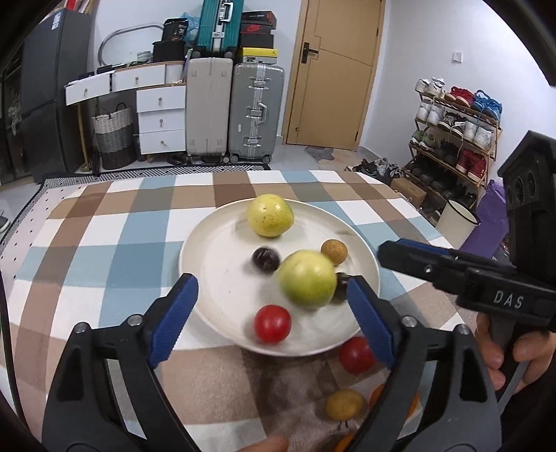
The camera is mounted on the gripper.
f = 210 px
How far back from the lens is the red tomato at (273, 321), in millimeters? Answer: 140 millimeters
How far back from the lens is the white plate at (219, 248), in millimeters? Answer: 224 millimeters
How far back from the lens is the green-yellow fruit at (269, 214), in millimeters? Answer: 224 millimeters
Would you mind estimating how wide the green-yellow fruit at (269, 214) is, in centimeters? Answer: 4.7 centimeters
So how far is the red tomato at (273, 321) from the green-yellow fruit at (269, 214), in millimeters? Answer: 114 millimeters
